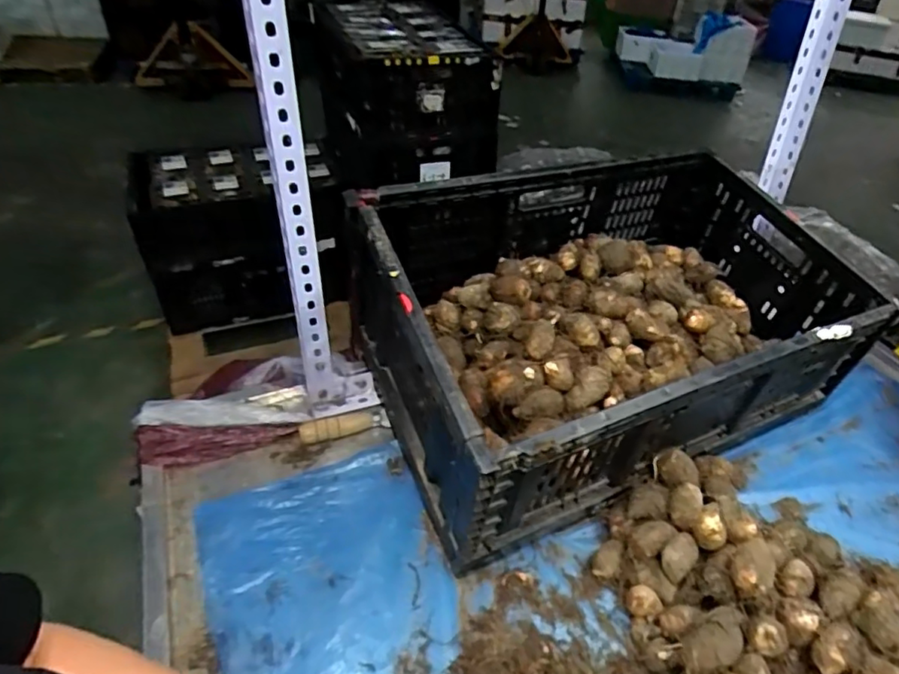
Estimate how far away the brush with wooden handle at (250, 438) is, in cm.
70.4
